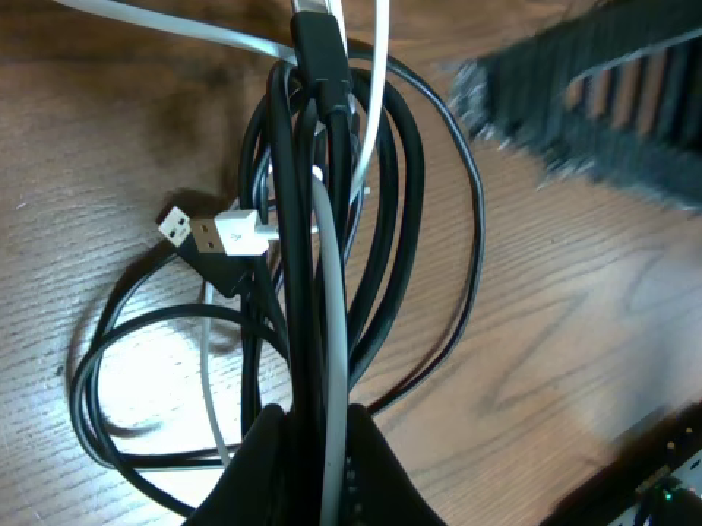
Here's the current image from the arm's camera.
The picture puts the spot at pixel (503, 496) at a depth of 0.361 m.
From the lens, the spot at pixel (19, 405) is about 0.169 m away.
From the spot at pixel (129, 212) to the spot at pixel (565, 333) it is 0.294 m.
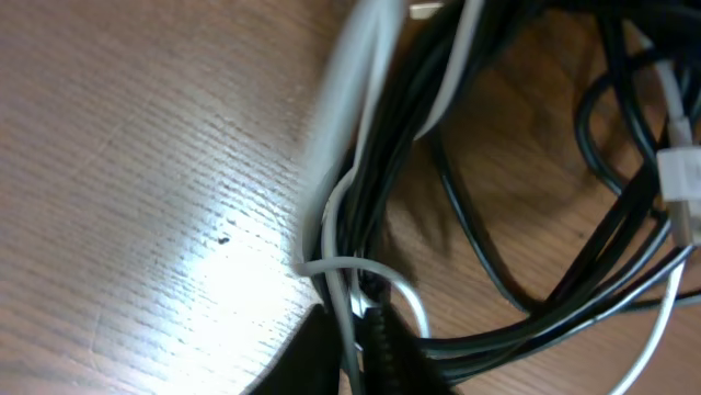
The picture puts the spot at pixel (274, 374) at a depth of 0.060 m.
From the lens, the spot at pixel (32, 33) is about 0.108 m away.
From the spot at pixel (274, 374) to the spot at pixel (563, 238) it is 0.127 m.
